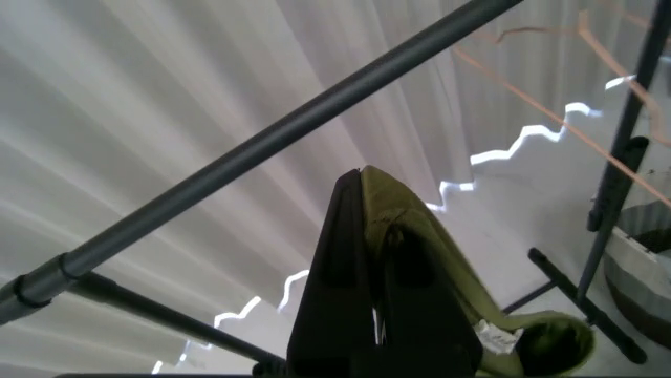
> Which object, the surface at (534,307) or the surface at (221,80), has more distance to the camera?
the surface at (534,307)
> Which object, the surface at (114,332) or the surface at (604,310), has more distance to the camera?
the surface at (114,332)
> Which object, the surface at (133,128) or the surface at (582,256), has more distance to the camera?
the surface at (582,256)
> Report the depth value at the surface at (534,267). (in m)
1.191 m
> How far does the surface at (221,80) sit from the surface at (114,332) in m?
1.110 m
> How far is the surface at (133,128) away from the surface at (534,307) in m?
1.322 m
